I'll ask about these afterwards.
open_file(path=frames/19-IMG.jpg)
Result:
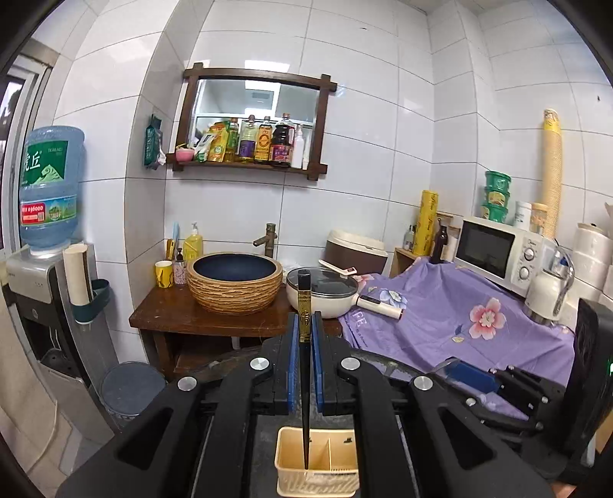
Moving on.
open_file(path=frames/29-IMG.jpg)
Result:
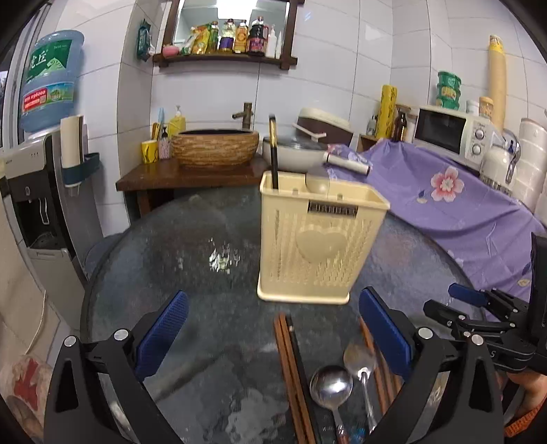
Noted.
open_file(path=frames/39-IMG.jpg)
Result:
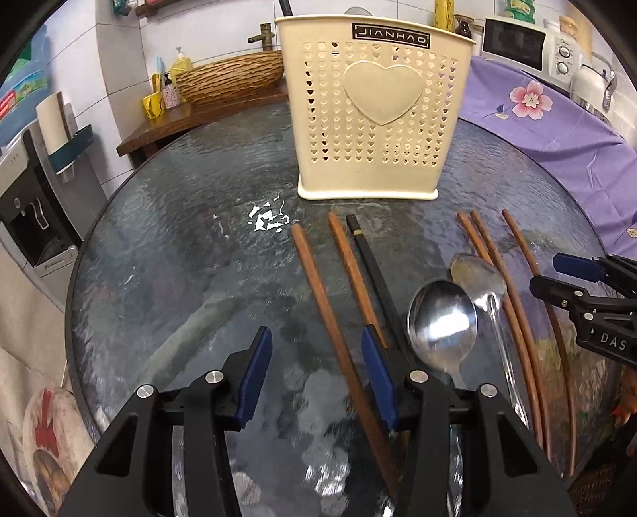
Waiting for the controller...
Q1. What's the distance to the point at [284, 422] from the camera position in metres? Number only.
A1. 0.104

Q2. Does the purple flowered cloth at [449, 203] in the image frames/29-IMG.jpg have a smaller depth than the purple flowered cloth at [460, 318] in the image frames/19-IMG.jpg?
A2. Yes

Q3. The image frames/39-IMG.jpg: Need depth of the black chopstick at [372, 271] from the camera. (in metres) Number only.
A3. 0.158

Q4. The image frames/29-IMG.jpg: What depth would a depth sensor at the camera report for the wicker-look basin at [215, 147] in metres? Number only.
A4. 0.727

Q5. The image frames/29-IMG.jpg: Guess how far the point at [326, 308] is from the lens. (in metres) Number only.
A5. 0.277

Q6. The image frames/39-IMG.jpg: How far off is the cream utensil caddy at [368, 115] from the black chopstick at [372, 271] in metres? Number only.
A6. 0.112

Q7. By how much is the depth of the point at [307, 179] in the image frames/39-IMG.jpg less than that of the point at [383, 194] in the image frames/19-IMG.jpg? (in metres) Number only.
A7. 1.041

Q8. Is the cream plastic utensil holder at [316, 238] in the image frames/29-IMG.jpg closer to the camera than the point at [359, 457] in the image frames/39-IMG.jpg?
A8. No

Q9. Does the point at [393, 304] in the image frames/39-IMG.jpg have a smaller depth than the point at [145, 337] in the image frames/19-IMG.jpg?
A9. Yes

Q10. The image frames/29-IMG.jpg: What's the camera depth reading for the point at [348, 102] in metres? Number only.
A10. 1.143

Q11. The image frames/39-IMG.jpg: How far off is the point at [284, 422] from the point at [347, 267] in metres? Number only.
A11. 0.102

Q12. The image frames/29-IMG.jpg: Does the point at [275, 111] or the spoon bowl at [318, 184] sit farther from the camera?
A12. point at [275, 111]

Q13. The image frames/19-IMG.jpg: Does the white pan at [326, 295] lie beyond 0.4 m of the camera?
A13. Yes

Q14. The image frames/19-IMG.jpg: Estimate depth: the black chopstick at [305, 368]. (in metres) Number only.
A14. 0.115

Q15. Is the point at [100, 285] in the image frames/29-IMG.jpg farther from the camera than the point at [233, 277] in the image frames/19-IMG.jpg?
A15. No

